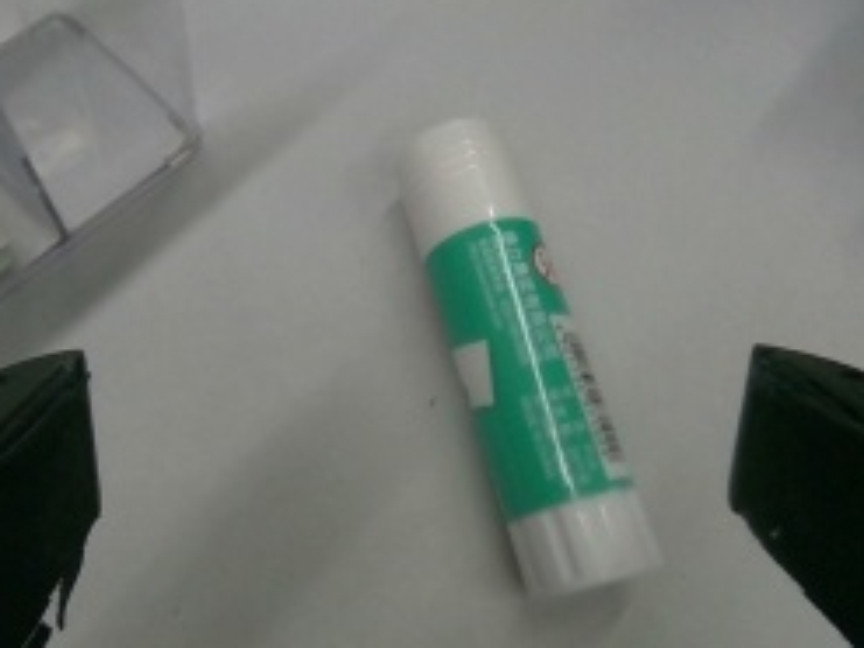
To pick up the green glue stick, how wide is it across (m)? Number only.

0.023

Compute the depth of the green glue stick in camera coordinates. Give it in m. Number only.

0.136

Determine the length of the green glue stick. Give it in m. Number only.

0.098

